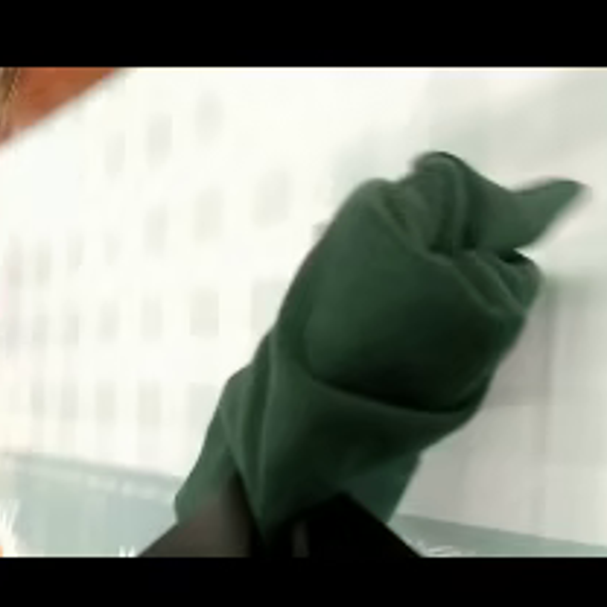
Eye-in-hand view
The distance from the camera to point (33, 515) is 76.4 cm.
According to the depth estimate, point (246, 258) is 53.7 cm from the camera.
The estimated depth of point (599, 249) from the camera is 35.0 cm.
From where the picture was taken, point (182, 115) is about 61.1 cm away.
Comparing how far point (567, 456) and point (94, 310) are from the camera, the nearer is point (567, 456).
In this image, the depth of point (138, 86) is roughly 67.0 cm.
